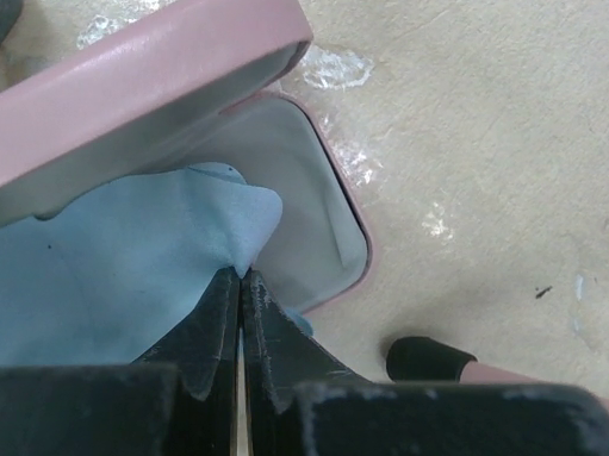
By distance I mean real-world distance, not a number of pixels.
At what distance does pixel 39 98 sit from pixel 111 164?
0.208 feet

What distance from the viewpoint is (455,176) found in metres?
0.178

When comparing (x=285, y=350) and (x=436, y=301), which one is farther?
(x=436, y=301)

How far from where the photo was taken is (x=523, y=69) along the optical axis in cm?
17.3

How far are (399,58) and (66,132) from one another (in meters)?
0.117

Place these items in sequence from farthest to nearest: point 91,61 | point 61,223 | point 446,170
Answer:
point 446,170
point 61,223
point 91,61

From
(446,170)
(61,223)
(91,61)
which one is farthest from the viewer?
(446,170)

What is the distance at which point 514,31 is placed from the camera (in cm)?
17.0

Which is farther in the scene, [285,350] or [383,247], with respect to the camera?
[383,247]

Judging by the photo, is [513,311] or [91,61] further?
[513,311]

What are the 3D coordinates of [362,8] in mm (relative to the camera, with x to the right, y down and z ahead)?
(18, -68, 163)

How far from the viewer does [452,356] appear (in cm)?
16.9

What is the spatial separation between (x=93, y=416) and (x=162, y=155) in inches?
5.04

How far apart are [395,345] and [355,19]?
10.8cm

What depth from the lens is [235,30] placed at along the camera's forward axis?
0.082 m

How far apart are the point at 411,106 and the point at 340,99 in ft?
0.077

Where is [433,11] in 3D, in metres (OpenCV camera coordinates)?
(0.040, -0.068, 0.166)

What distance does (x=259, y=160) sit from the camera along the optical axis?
0.161 metres

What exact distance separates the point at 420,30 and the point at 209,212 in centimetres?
8.9

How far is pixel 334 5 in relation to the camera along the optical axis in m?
0.161

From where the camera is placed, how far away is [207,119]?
148 mm

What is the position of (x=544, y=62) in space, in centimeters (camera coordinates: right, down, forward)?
(7.6, -5.3, 17.3)

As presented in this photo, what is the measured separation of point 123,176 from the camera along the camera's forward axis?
14.9 cm
